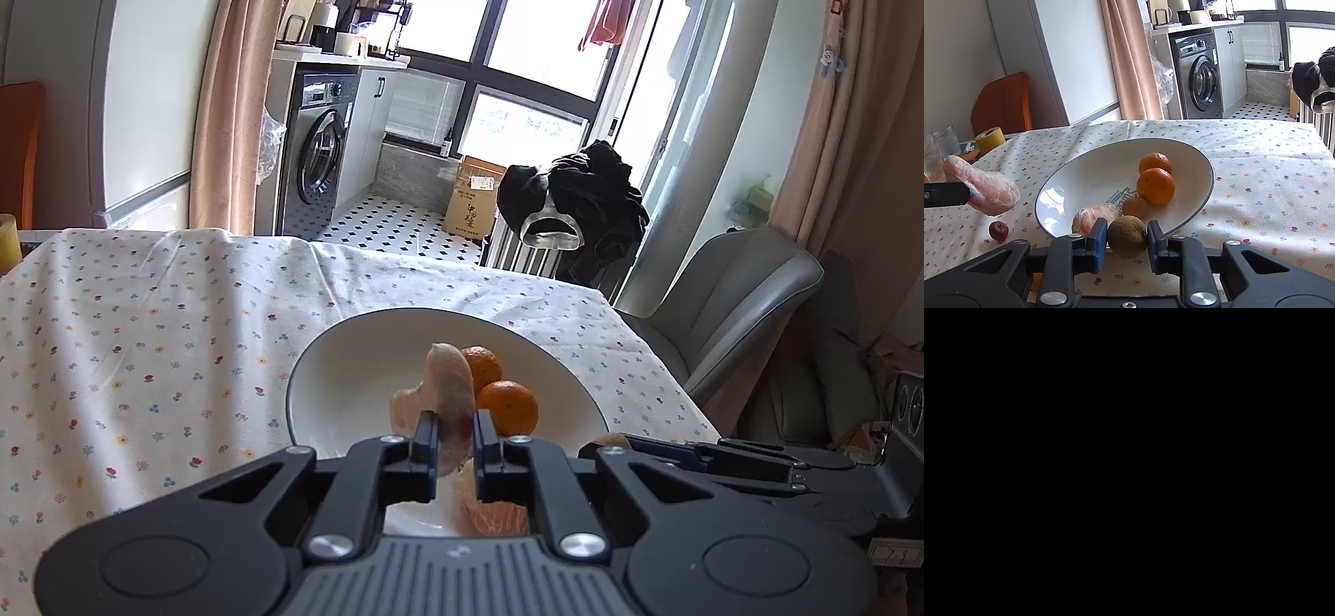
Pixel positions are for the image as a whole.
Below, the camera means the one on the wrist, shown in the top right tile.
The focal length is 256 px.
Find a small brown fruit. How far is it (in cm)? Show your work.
Location: (1135, 207)
Opposite edges: (1123, 204), (1148, 209)
Size in pixels = sqrt((1148 - 1123)^2 + (209 - 204)^2) = 25 px
Actual size ≈ 2.7 cm
Distance from the camera = focal length * actual size / size in pixels = 256 * 2.7 / 25 = 27.6 cm
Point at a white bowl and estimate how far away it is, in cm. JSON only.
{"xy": [1087, 173], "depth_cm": 35.8}
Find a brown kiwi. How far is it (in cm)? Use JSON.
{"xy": [1128, 236], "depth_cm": 12.5}
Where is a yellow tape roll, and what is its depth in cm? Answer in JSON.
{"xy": [990, 141], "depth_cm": 59.9}
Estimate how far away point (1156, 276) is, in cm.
20.9
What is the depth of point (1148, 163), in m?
0.31
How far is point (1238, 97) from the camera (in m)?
2.38
